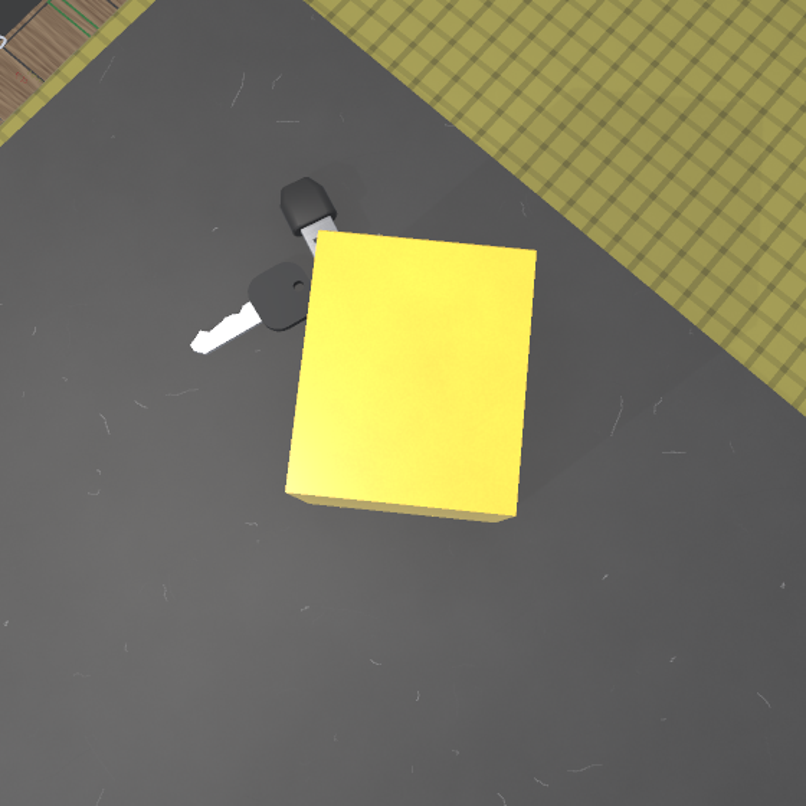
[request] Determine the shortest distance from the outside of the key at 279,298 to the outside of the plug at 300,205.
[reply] 6 mm
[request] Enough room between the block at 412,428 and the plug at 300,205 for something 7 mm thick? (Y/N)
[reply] Y
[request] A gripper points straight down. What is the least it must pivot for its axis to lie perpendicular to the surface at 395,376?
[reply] 0°
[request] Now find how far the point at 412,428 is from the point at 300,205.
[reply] 108 mm
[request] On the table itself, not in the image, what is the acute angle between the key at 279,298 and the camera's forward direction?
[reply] 61°
